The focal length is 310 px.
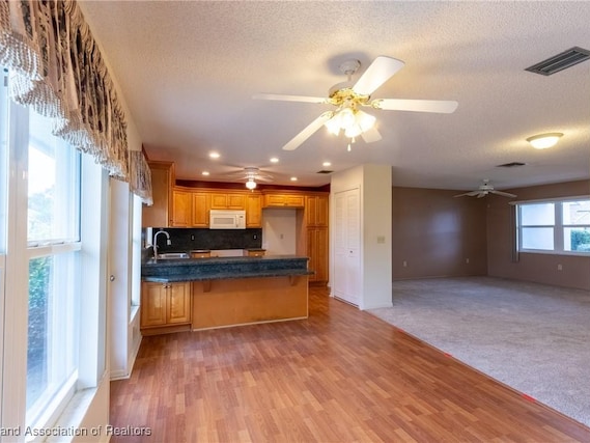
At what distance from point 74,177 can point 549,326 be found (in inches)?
218

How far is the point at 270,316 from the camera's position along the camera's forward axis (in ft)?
14.3

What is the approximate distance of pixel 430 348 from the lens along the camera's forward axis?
3.39m

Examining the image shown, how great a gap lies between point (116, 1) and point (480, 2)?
5.63 ft

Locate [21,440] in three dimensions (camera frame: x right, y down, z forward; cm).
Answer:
(-101, 81, 112)

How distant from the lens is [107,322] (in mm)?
1947

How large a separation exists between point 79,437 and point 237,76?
2284 mm

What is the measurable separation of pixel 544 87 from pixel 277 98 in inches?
82.1

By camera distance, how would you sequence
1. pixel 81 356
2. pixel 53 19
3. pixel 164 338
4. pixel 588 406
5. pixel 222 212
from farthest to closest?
pixel 222 212 → pixel 164 338 → pixel 588 406 → pixel 81 356 → pixel 53 19

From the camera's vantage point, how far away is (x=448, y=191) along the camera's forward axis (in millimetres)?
8439

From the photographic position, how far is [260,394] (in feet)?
7.98

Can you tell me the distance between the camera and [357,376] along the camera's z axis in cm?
276

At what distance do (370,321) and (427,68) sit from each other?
342 cm

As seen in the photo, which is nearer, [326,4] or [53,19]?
[53,19]

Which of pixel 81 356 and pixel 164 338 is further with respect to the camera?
pixel 164 338

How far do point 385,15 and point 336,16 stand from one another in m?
0.24

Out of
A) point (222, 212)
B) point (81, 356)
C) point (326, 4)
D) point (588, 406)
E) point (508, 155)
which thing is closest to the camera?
point (326, 4)

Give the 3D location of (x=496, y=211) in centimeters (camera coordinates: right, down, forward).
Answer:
(562, -29, 855)

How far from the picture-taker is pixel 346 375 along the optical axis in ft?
9.10

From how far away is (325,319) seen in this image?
4525 millimetres

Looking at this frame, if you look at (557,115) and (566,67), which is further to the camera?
(557,115)

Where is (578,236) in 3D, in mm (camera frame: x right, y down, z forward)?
(6405, 327, 6932)

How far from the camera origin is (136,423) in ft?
6.80
